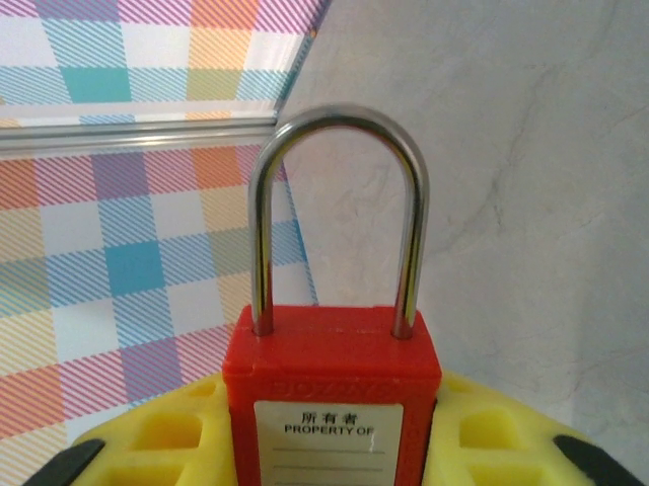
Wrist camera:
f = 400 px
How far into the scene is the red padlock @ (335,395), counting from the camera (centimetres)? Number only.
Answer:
7.2
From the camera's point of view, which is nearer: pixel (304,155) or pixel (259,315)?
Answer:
pixel (259,315)
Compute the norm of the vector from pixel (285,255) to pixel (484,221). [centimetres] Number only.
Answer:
49.6
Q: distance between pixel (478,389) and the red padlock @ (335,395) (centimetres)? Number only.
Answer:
2.9
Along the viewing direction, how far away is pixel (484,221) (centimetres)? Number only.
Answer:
33.6
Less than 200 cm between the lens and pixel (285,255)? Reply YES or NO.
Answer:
YES.
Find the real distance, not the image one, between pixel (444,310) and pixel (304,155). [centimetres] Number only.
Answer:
37.7
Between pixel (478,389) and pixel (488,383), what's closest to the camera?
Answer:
pixel (478,389)
